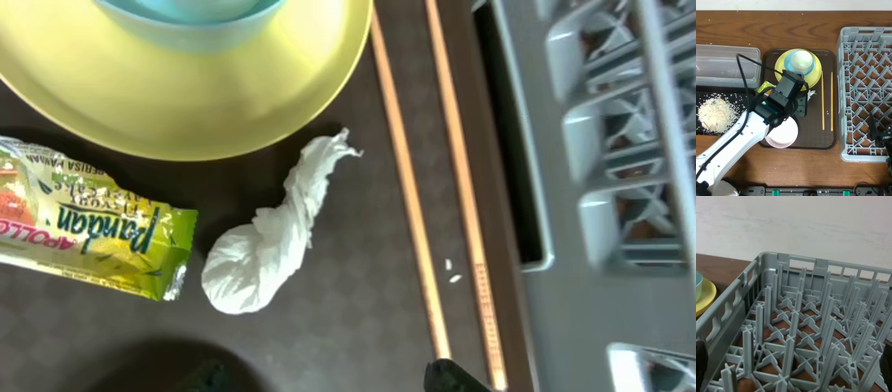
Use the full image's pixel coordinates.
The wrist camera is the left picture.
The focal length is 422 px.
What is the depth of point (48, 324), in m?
0.19
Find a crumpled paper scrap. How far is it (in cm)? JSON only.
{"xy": [262, 246], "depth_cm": 19.0}
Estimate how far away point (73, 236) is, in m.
0.19
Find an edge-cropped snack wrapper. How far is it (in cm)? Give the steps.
Position in the image: (50, 213)
Opposite edges: (31, 267), (56, 151)
Apparent size = √((56 - 31)² + (267 - 151)²) = 119 px
Real size ≈ 4.9 cm
Distance from the camera = focal length × real size / apparent size = 422 × 4.9 / 119 = 17.4 cm
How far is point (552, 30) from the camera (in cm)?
19.4
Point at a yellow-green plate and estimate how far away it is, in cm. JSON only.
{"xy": [166, 89], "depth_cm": 20.1}
